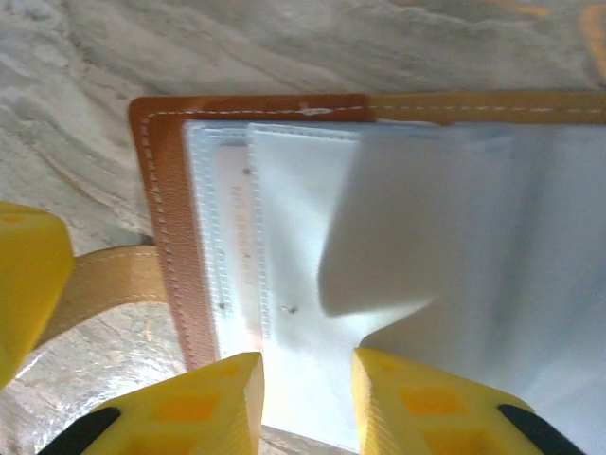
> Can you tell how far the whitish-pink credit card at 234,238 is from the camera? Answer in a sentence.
From where the picture was taken, the whitish-pink credit card at 234,238 is about 9.4 centimeters away.
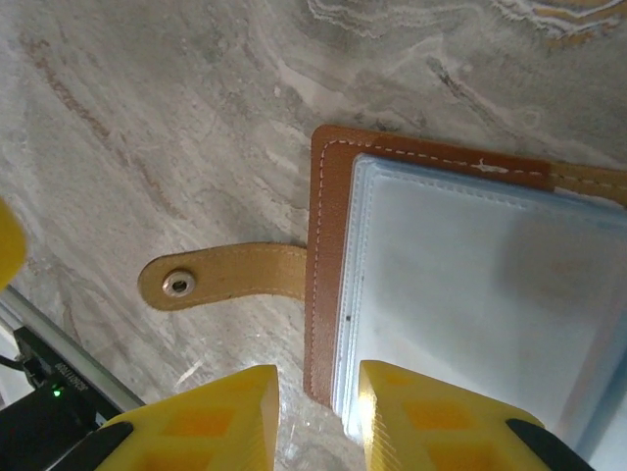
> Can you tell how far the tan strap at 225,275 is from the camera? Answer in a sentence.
From where the picture was taken, the tan strap at 225,275 is about 12.9 centimeters away.
